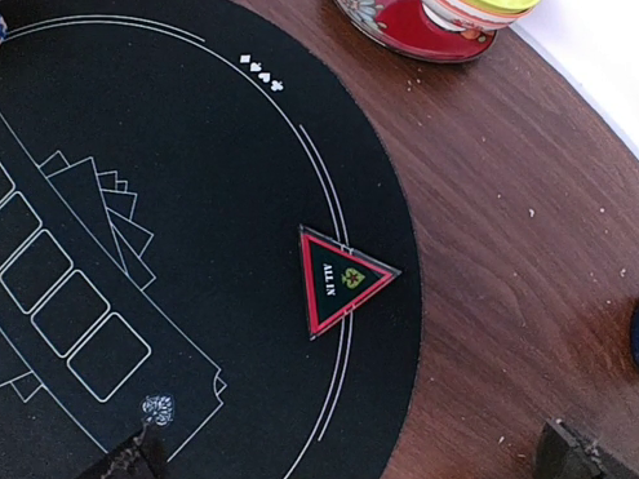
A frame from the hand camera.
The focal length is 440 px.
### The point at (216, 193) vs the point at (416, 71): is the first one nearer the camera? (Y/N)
Y

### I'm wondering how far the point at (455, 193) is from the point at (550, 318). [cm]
12.0 centimetres

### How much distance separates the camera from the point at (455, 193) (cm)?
30.3 centimetres

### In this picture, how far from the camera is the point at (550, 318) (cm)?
29.3 centimetres

